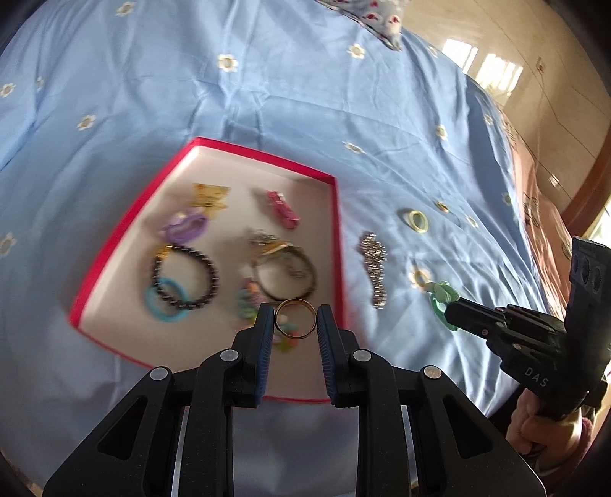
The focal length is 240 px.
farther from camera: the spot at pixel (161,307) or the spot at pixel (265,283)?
The spot at pixel (265,283).
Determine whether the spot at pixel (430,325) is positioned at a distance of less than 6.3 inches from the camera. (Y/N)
N.
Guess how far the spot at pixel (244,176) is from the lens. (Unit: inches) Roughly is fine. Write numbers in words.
Twelve inches.
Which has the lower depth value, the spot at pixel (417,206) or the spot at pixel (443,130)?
The spot at pixel (417,206).
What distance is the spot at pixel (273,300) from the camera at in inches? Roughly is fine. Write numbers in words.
Eight inches.
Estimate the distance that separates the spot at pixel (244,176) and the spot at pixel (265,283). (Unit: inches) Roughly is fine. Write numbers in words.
Six inches.
